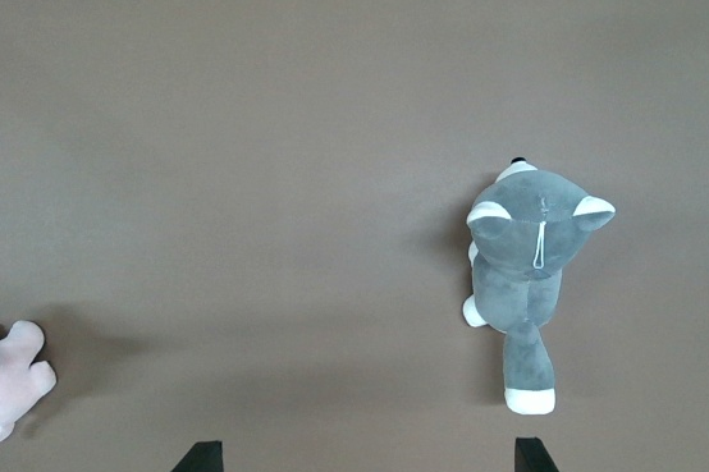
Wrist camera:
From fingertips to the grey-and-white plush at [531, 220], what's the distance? roughly 34.2 centimeters
